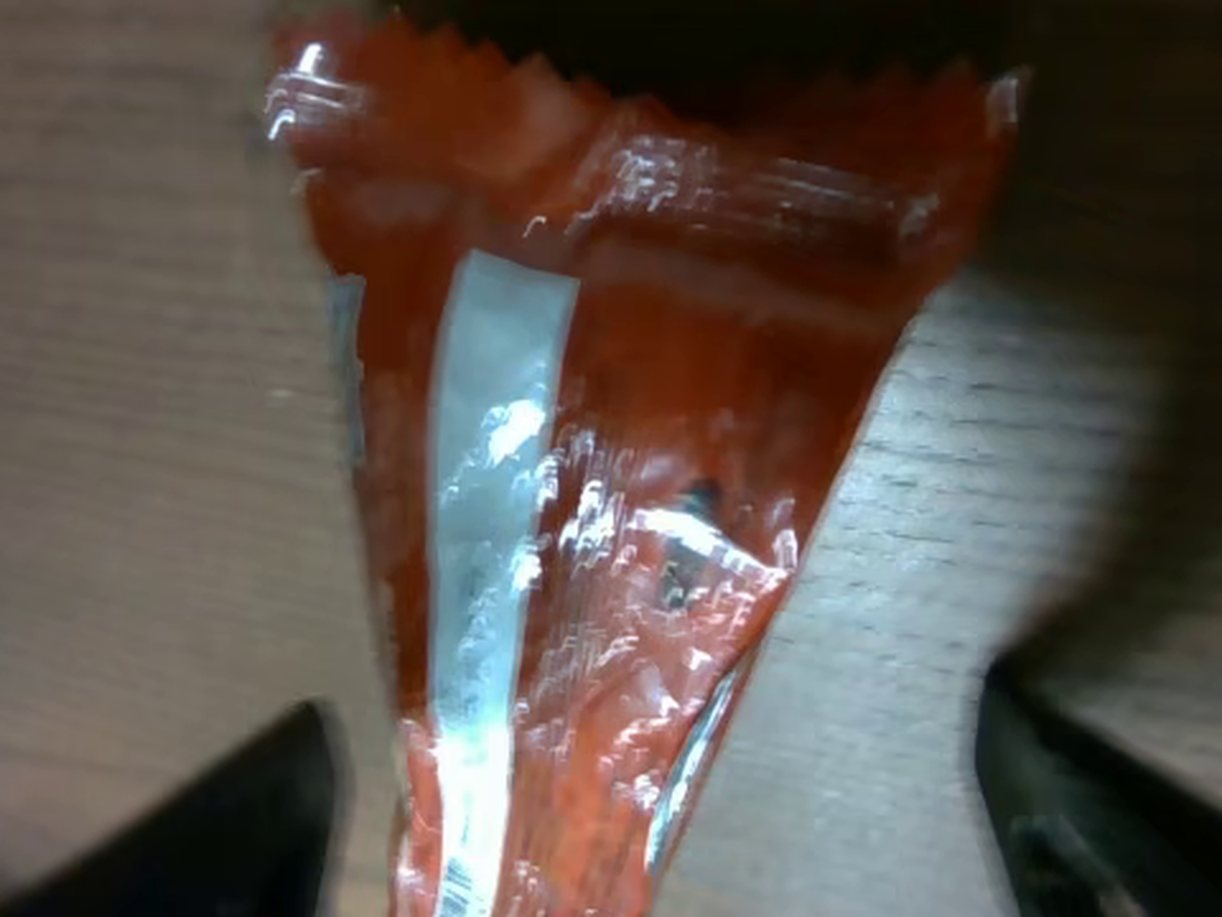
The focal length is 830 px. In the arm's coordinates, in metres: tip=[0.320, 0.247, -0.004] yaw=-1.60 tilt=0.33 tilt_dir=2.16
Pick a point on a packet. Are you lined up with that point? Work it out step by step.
Packet: pixel (637, 278)
Going straight down, the gripper lands at: (642, 758)
Gap right in the picture ≈ 0.000 m
Gap up in the picture ≈ 0.059 m
Picture right, in the arm's axes = (cos(yaw), sin(yaw)) = (cos(-1.60), sin(-1.60)) = (-0.029, -1.000)
Picture up, in the arm's axes = (-sin(yaw), cos(yaw)) = (1.000, -0.029)
Move = gap right · picture right + gap up · picture up = 0.000 · (-0.029, -1.000) + 0.059 · (1.000, -0.029) = (0.059, -0.002) m
Target = tip + move = (0.320, 0.247) + (0.059, -0.002) = (0.379, 0.245) m
Length of the move = √(0.059² + (-0.002)²) = 0.059 m
Lined up (within 0.02 m)? 0.059 ≥ 0.02, so no
